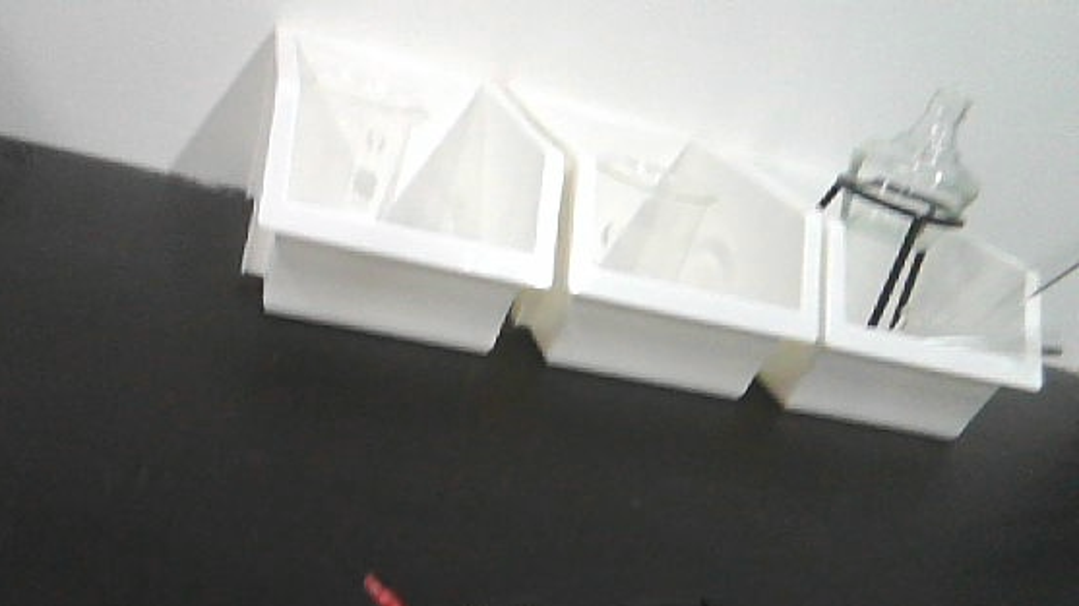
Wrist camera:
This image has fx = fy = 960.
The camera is two hundred fourteen millimetres above the table.
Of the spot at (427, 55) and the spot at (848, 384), the spot at (848, 384) is lower.
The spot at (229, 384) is zero millimetres above the table.
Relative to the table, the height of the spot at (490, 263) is fifty-nine millimetres.
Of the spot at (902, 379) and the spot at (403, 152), the spot at (902, 379) is lower.
